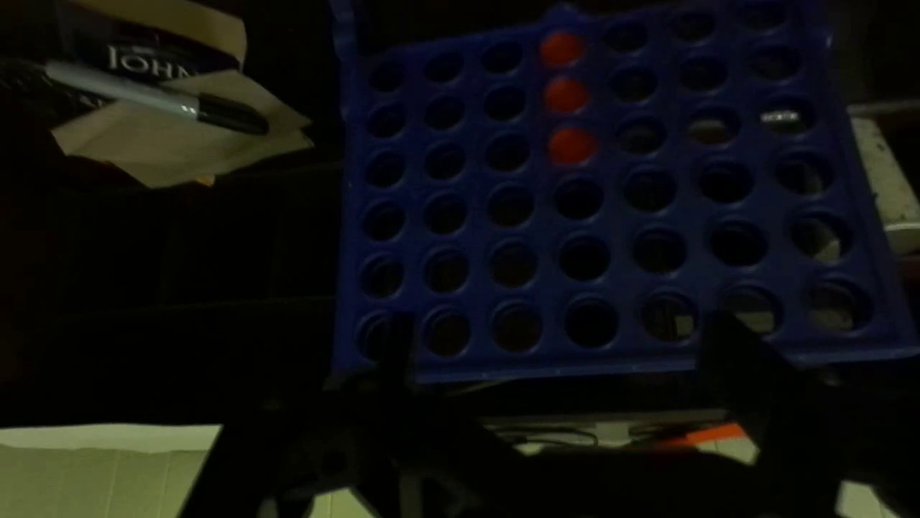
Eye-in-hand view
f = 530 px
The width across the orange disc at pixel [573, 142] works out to 2.5 cm.
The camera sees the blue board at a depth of 26.3 cm.
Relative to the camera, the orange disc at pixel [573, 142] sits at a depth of 27.6 cm.
